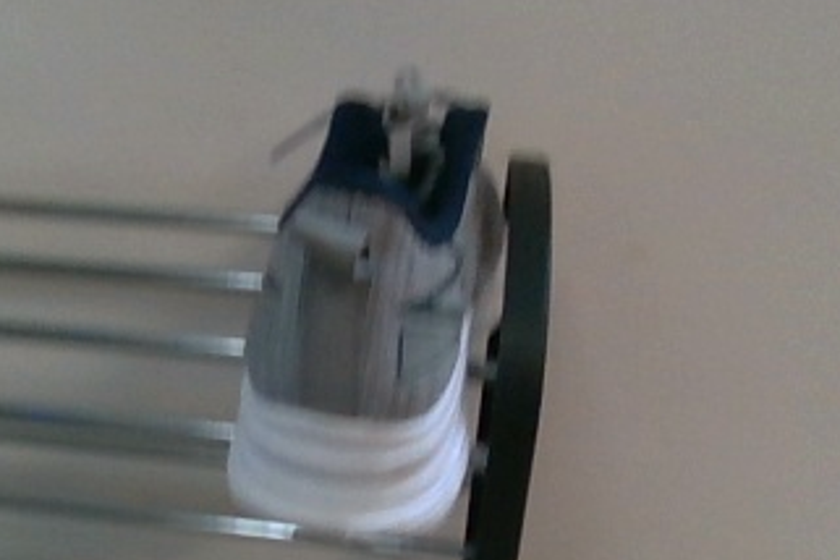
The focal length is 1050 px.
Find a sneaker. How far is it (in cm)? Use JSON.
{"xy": [367, 359], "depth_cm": 32.5}
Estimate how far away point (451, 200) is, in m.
0.336
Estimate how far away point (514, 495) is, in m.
0.396
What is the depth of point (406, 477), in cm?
34.1
